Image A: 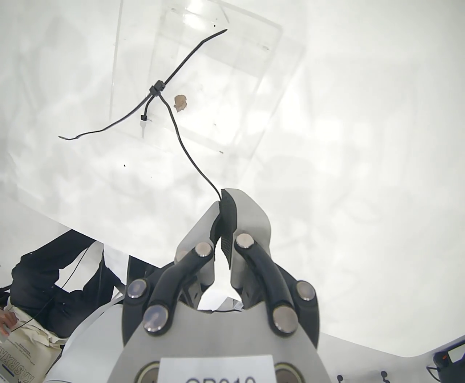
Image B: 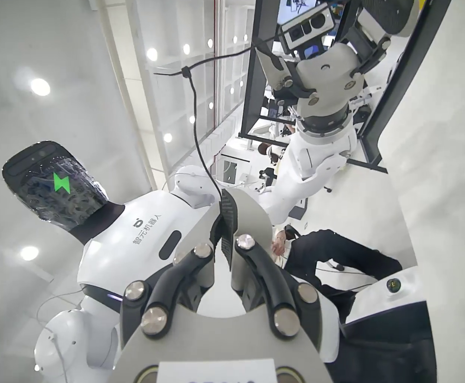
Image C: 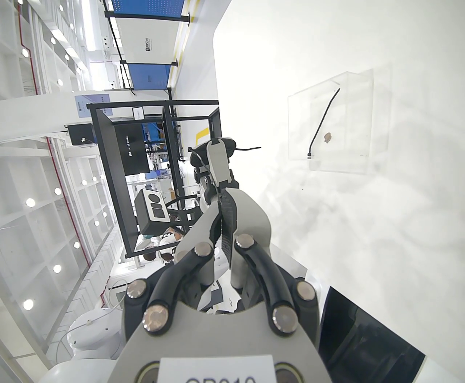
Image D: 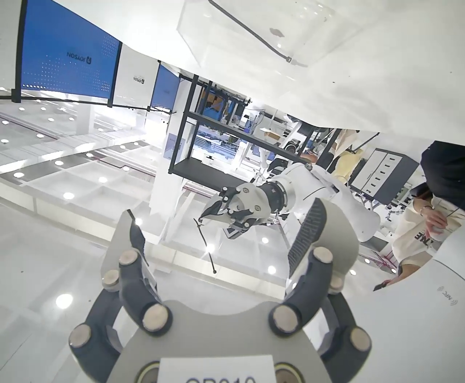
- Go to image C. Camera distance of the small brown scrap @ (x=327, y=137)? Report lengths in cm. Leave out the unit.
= 25.1
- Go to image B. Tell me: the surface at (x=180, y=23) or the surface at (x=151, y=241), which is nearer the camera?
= surface at (x=151, y=241)
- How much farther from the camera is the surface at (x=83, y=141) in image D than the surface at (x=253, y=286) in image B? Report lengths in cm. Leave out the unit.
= 394.2
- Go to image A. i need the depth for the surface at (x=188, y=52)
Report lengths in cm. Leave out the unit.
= 13.5
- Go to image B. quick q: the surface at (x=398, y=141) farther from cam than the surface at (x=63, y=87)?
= nope
